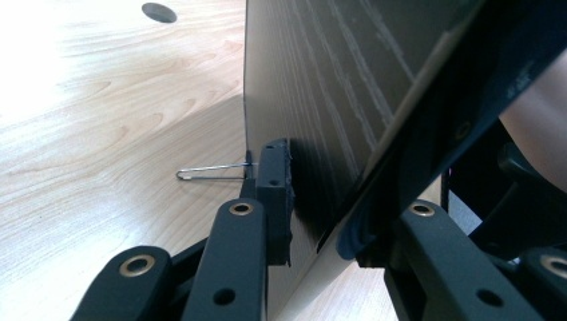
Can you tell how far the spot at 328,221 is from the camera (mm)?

Somewhere near 73 mm.

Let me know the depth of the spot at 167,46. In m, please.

I'd say 0.395 m.

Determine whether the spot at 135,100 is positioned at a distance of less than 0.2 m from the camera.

No

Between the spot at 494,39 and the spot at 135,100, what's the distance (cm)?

Around 34.4 cm.

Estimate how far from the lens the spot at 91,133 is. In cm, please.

I'd say 27.4 cm.

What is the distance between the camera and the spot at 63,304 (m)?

0.194 m.

